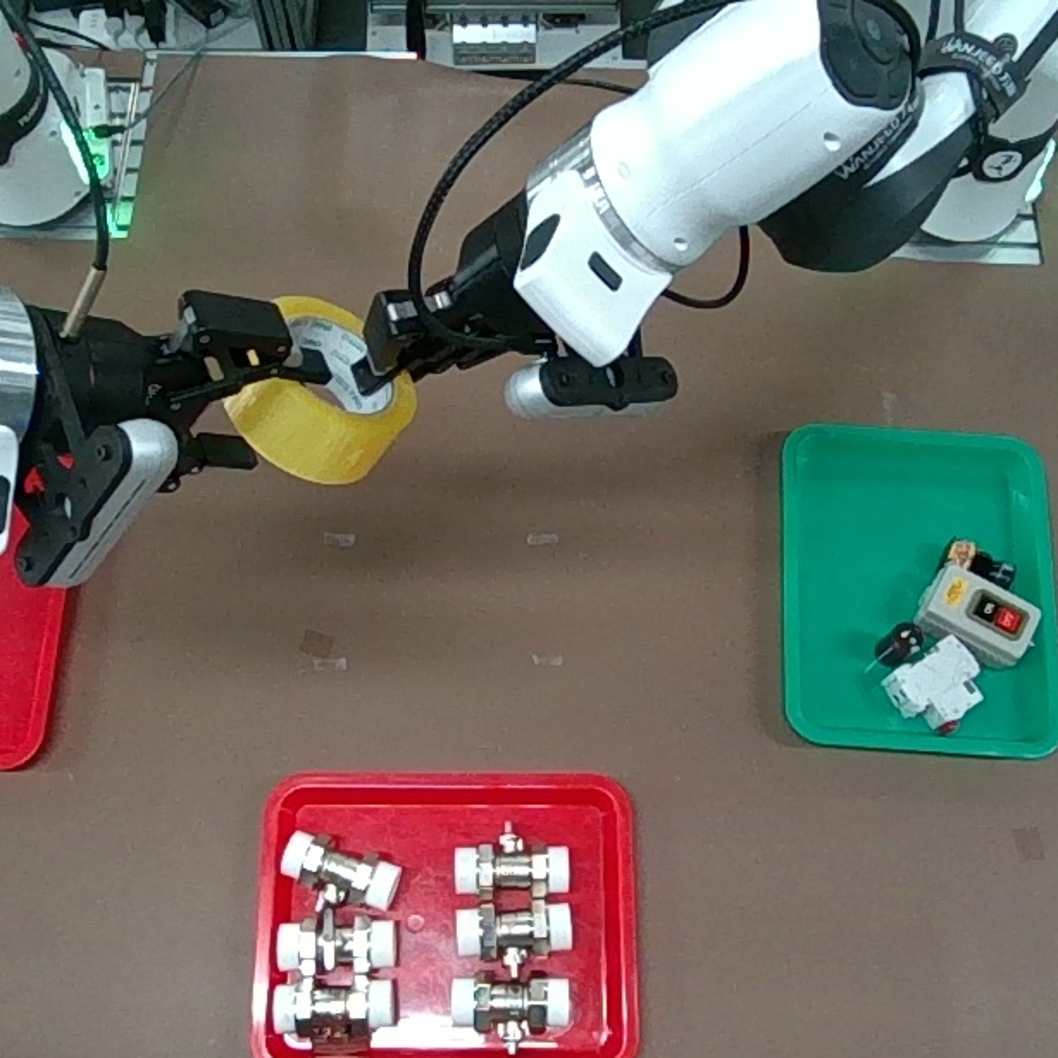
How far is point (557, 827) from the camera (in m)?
1.052
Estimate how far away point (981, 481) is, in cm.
116.4
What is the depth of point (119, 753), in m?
1.077
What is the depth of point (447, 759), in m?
1.076
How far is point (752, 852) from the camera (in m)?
1.046
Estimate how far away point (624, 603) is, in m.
1.123
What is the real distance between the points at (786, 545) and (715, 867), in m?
0.328
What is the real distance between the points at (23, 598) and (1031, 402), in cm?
106.4
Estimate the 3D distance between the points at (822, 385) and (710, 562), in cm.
24.4
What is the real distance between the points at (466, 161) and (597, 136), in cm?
80.9
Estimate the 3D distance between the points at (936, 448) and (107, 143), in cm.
98.6
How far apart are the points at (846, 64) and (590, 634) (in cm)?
69.1
